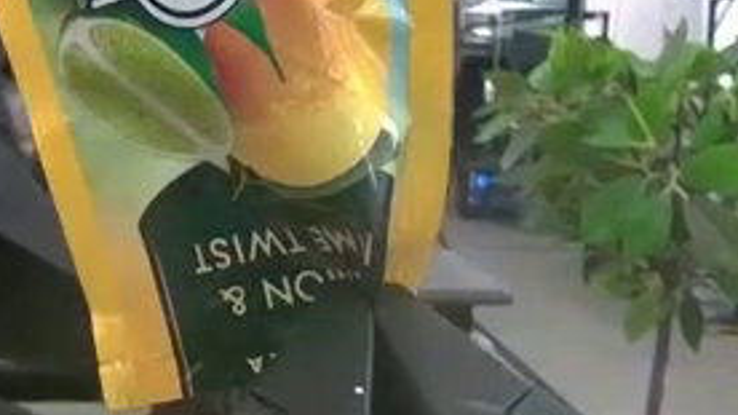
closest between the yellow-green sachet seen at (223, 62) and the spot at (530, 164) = yellow-green sachet seen at (223, 62)
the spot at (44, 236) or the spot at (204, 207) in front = spot at (204, 207)
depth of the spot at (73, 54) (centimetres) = 11.0
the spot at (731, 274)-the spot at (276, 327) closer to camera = spot at (276, 327)
